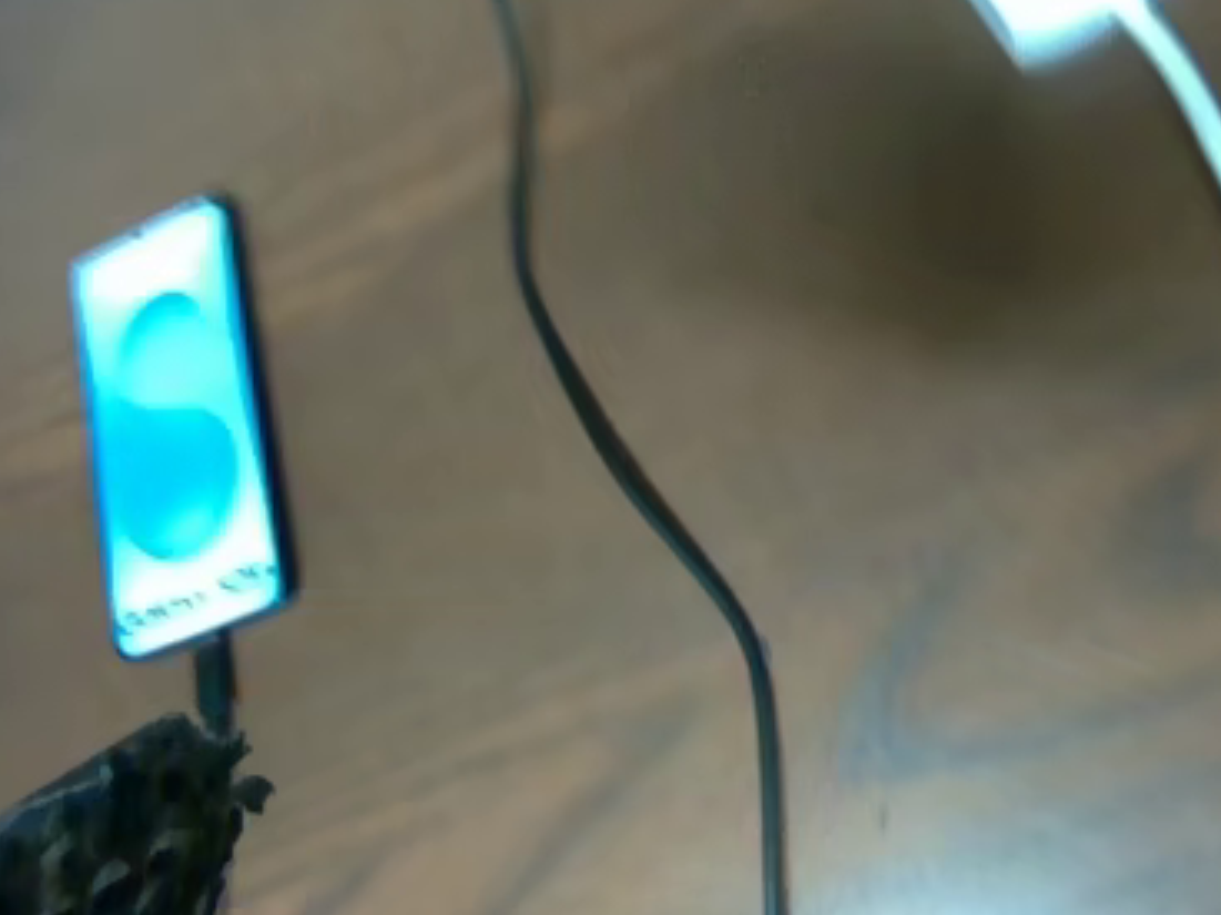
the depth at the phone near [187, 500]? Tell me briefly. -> The phone near [187, 500] sits 37.3 centimetres from the camera.
